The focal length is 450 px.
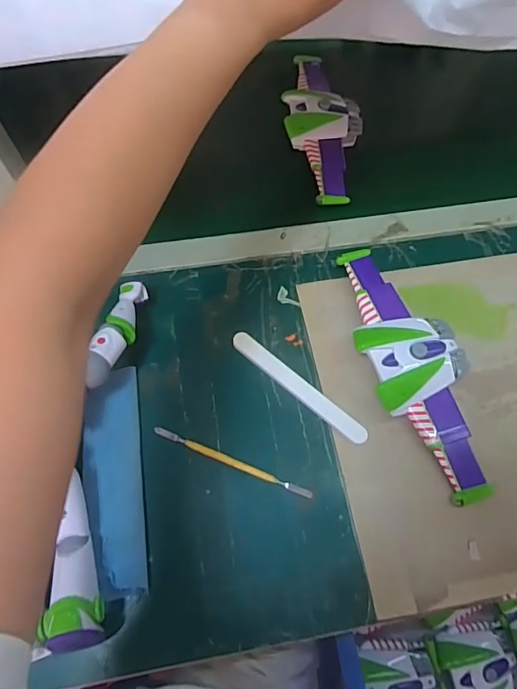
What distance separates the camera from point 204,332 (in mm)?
506

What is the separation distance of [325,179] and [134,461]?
42.2cm

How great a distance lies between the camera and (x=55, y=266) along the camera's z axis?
186 mm

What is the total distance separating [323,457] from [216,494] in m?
0.113

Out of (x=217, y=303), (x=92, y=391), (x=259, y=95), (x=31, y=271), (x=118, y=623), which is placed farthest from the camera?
(x=259, y=95)

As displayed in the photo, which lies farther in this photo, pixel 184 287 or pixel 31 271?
pixel 184 287

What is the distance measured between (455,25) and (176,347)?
37.1 centimetres

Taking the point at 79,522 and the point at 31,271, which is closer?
the point at 31,271

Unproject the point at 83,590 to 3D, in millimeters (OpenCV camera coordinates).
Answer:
(-146, 205, 373)

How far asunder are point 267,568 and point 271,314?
0.263 meters

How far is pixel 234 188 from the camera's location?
59.7 centimetres

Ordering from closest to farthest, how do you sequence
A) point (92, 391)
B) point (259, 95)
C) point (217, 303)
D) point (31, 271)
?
point (31, 271) < point (92, 391) < point (217, 303) < point (259, 95)

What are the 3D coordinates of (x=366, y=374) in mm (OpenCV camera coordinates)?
(115, 33, 480)

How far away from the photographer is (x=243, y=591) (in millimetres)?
403

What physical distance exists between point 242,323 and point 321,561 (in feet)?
0.842

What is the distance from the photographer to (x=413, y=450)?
444 mm

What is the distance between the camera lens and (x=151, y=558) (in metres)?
0.411

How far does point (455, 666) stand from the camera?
571mm

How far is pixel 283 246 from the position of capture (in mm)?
556

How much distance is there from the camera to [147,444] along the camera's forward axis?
45.0 centimetres

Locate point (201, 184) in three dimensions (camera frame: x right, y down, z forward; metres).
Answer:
(-0.074, -0.210, 0.585)

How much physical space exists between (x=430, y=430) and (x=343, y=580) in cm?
16.4

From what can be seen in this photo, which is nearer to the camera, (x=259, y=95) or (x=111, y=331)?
(x=111, y=331)
